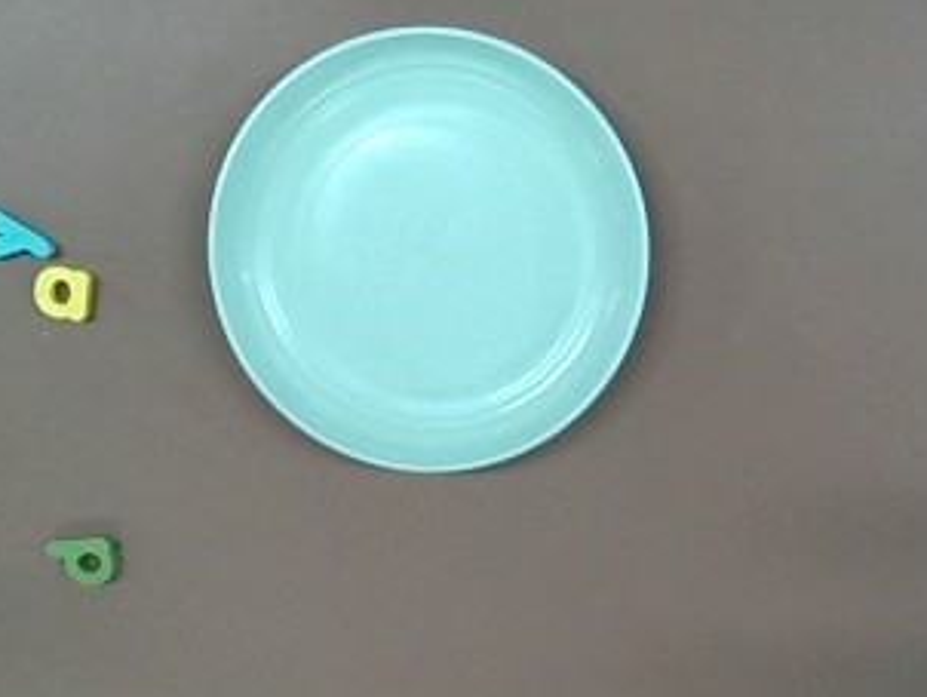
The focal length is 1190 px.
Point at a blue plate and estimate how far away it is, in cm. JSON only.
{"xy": [431, 241], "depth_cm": 55.4}
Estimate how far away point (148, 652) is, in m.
0.605
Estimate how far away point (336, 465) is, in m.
0.582
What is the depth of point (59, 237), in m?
0.562
